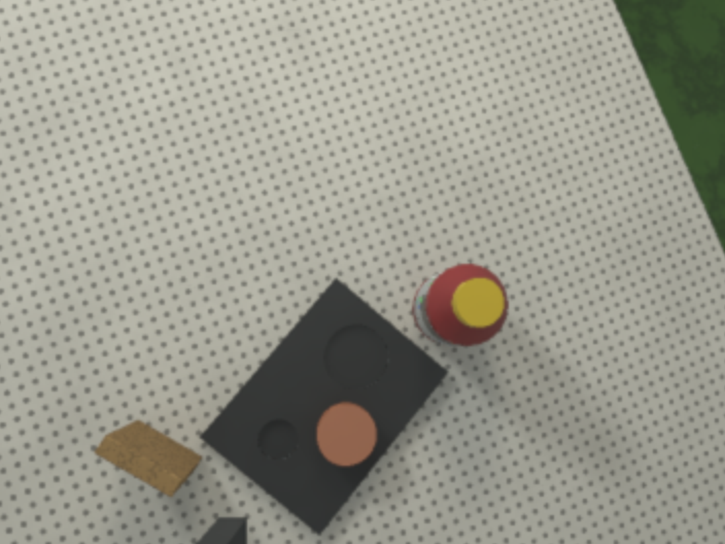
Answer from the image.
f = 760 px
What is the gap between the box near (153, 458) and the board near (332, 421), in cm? roughly 1.0 centimeters
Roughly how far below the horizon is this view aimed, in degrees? roughly 84°
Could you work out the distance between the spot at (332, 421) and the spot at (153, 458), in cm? roughly 11.8 centimeters
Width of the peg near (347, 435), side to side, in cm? roughly 4.0 centimeters
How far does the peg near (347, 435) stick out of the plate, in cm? roughly 2.2 centimeters
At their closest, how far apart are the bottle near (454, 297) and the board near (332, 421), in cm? roughly 1.0 centimeters
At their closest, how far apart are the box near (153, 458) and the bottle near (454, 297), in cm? roughly 17.7 centimeters
